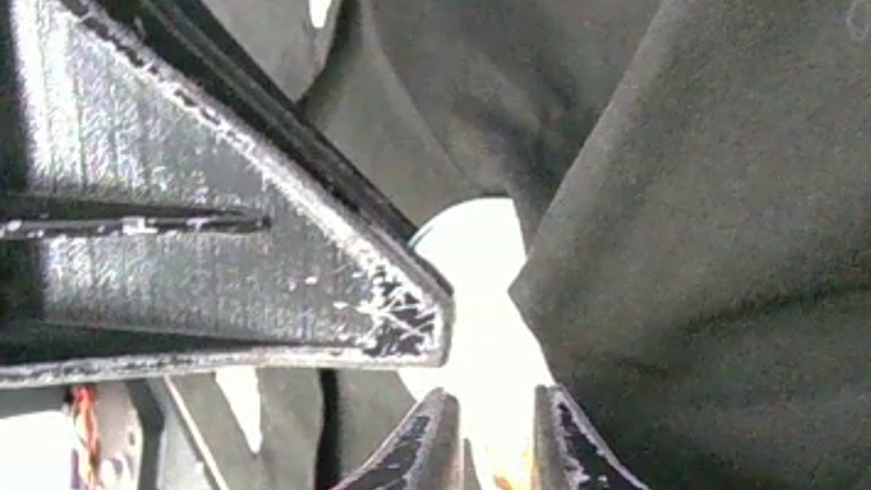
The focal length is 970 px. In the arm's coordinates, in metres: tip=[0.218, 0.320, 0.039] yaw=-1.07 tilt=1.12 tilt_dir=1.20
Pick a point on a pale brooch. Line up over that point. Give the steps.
Pale brooch: at (484, 268)
Going straight down, the gripper lands at: (573, 389)
Offset right in the picture ≈ -0.011 m
Offset up in the picture ≈ 0.020 m
Picture right, in the arm's axes = (cos(yaw), sin(yaw)) = (cos(-1.07), sin(-1.07)) = (0.480, -0.877)
Picture up, in the arm's axes = (-sin(yaw), cos(yaw)) = (0.877, 0.480)
Move = offset right * picture right + offset up * picture up = -0.011 * (0.480, -0.877) + 0.020 * (0.877, 0.480) = (0.012, 0.019) m
New position = tip + move = (0.218, 0.320) + (0.012, 0.019) = (0.230, 0.339) m
Length of the move = sqrt(0.012^2 + 0.019^2) = 0.022 m
Already lined up (within 0.02 m)? 0.022 >= 0.02, so no
